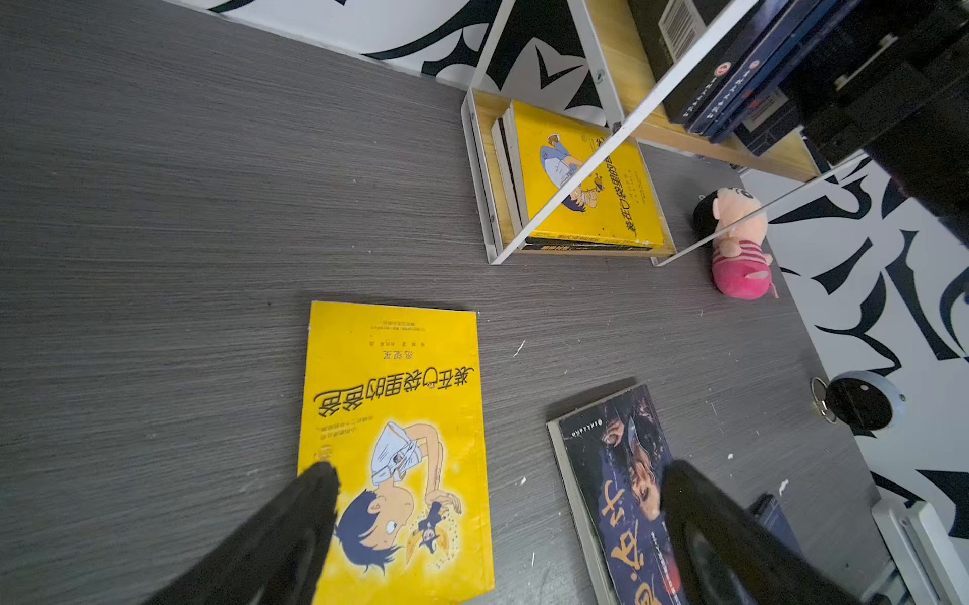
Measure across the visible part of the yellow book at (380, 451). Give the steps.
Actual span ≈ 14.2 cm
Edges: (299, 457), (484, 445)
Apparent span = sqrt((484 - 299)^2 + (457 - 445)^2) = 185 px
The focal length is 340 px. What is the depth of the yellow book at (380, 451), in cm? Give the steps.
Distance from the camera = focal length * actual span / apparent span = 340 * 14.2 / 185 = 26.1 cm
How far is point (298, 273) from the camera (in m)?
0.288
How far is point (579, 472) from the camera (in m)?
0.322
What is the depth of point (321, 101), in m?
0.353
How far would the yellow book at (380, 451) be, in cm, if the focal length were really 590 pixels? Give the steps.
Distance from the camera = focal length * actual span / apparent span = 590 * 14.2 / 185 = 45.3 cm
